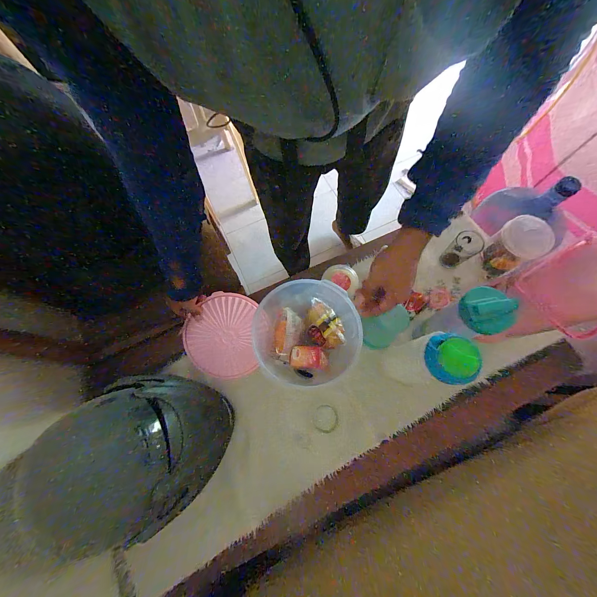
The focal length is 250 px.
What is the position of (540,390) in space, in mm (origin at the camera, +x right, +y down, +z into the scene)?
(419, 160, 436)

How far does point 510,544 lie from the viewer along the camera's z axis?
1.269 feet

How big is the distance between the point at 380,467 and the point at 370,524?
0.327 ft

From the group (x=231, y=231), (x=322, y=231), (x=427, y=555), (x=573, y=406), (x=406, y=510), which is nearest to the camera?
(x=573, y=406)

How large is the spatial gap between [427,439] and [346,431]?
0.562 feet

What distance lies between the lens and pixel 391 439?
1.843 ft

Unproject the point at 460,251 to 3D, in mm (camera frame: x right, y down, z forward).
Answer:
(414, -120, 643)

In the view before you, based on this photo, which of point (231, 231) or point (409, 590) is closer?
point (409, 590)

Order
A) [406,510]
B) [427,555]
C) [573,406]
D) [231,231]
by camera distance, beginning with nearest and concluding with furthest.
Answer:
1. [573,406]
2. [427,555]
3. [406,510]
4. [231,231]

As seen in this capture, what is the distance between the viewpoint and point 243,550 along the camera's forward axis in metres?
0.490

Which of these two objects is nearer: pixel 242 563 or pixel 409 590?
pixel 409 590

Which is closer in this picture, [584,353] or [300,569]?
[584,353]

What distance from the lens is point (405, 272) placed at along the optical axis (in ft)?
1.948

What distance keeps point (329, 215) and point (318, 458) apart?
874 mm

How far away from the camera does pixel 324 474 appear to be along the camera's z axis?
0.553 metres

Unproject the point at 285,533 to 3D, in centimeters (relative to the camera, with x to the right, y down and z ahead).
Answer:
(-2.5, 46.8, 50.1)

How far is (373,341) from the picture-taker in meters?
0.637

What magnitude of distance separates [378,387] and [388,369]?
5.1 centimetres

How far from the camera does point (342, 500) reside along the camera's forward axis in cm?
52.5

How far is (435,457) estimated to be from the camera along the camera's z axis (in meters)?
0.512

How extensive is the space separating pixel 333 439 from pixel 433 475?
0.676 feet

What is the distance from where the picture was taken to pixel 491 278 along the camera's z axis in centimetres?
61.1

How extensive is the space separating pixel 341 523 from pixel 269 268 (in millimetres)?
1008
